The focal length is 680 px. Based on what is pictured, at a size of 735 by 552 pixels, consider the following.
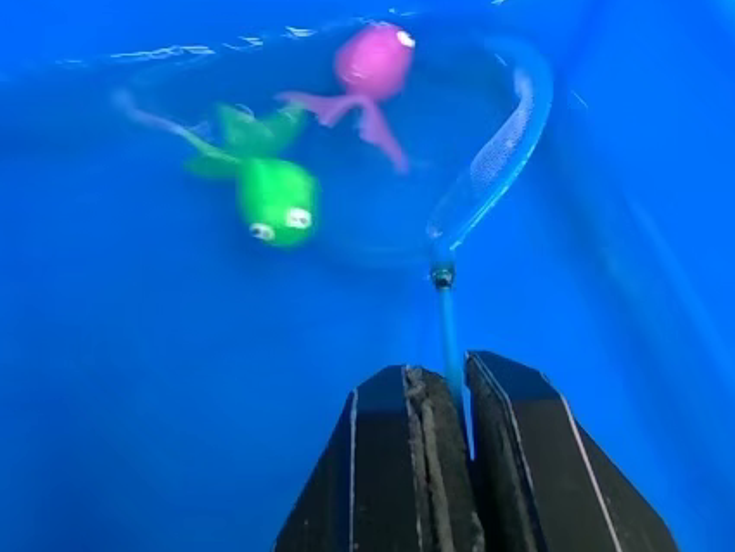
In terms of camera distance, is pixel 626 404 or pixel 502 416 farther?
pixel 626 404

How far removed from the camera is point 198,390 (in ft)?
0.453

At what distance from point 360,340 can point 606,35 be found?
0.092m

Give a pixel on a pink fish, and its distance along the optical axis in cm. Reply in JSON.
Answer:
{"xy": [370, 61], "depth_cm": 16.3}

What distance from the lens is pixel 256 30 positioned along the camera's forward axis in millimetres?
175

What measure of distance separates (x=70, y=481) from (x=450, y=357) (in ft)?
0.257

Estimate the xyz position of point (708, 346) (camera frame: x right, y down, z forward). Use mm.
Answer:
(75, 16, 144)

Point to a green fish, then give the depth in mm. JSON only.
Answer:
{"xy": [275, 194], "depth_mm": 146}

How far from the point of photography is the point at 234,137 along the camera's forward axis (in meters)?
0.162

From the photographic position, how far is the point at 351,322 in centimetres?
14.4

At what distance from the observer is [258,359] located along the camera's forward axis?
14.2 centimetres

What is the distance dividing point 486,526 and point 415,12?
14.8 centimetres

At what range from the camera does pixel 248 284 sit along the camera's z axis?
150 mm

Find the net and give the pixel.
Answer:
(492, 146)

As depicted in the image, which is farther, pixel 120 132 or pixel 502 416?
pixel 120 132

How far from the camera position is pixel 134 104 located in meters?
0.169

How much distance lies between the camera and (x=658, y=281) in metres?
0.154

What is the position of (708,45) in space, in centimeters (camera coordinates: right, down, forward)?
(6.7, -4.6, 13.3)

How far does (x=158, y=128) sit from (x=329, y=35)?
5.0cm
